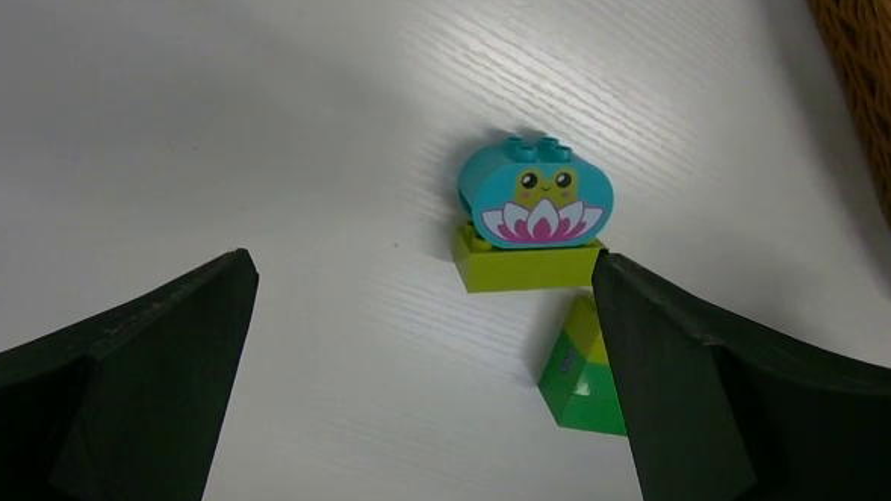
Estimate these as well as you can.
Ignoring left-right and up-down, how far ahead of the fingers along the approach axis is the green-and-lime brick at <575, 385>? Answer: 30mm
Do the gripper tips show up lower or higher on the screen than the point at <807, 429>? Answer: higher
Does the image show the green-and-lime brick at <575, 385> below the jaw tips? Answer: yes
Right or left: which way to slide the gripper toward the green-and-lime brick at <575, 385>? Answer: right
